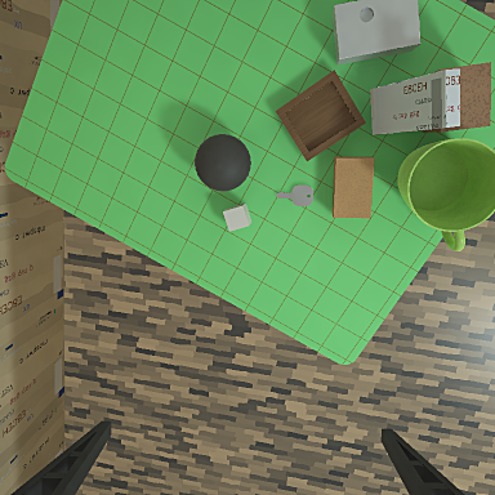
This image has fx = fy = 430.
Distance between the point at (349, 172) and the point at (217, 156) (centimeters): 15.5cm
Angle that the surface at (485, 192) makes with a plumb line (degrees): 4°
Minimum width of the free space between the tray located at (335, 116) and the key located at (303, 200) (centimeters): 2.9cm
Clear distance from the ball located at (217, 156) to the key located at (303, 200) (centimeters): 4.6cm
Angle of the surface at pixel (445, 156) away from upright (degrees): 90°
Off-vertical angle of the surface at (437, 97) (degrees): 30°
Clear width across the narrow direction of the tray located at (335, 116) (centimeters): 5.3cm
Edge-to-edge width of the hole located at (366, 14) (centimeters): 1.4cm
